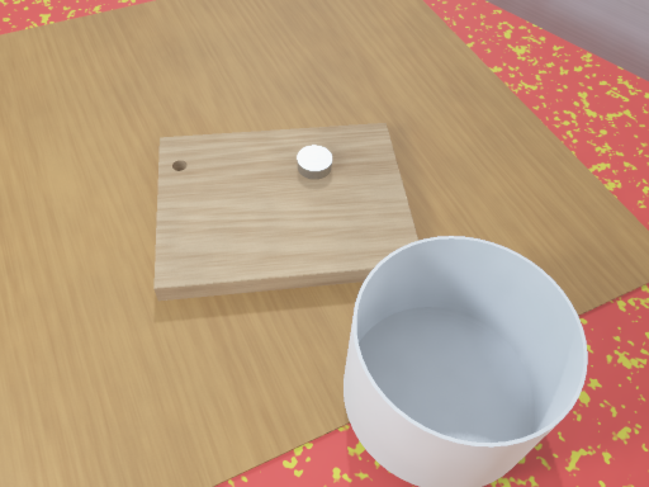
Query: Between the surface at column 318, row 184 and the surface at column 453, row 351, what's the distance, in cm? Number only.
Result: 13
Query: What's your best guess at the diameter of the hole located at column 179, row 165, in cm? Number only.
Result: 1
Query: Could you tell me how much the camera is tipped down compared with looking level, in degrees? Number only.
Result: 54
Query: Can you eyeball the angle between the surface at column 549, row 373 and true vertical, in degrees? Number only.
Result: 0
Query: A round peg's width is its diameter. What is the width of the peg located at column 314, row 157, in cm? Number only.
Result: 2
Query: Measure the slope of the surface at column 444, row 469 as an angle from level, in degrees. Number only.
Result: 90
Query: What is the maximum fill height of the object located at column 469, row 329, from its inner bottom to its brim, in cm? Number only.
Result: 7
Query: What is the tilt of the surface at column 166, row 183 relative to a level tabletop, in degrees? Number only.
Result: 0
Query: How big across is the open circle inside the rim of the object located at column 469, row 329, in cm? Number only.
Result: 10
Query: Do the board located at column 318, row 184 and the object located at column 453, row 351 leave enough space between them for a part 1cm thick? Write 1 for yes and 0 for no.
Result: 1
